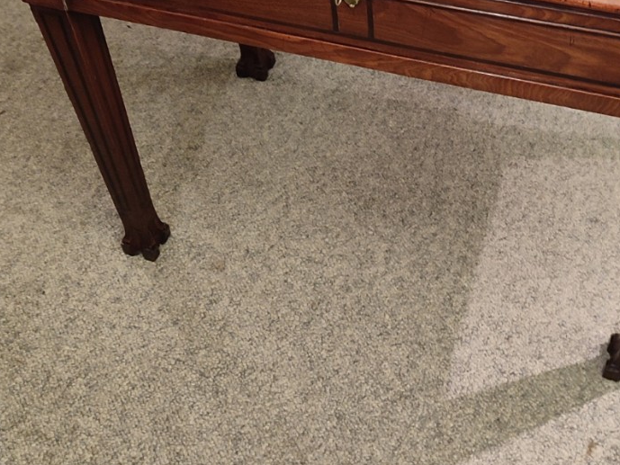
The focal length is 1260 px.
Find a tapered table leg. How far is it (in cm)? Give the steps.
Location: (104, 123)
Edge pixels: (63, 12), (155, 258)
Size in the image = √((155 - 63)² + (258 - 12)²) = 263 px
Real size ≈ 37.4 cm
Depth = focal length × real size / size in the image = 1260 × 37.4 / 263 = 179.2 cm
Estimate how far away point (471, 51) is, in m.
1.518
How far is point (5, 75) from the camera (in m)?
2.330
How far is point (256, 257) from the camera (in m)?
1.997
